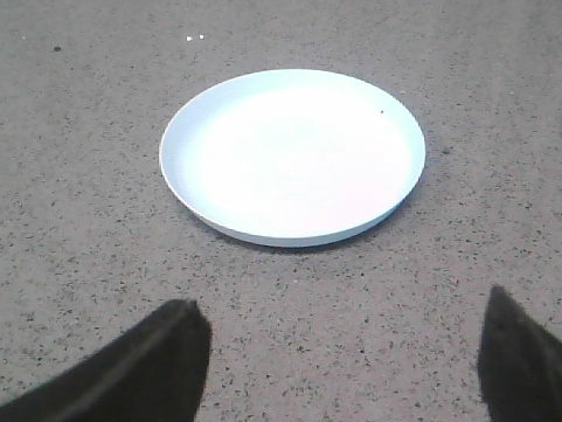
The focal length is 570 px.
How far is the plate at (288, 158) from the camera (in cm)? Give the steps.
Physical span: about 18.1 cm
Edge pixels: (160, 157), (424, 157)
Span in the image = 424 - 160 = 264 px
Depth = focal length * physical span / span in the image = 570 * 18.1 / 264 = 39.1 cm
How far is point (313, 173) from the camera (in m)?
0.41
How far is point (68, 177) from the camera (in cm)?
40.3
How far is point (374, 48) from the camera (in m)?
0.54
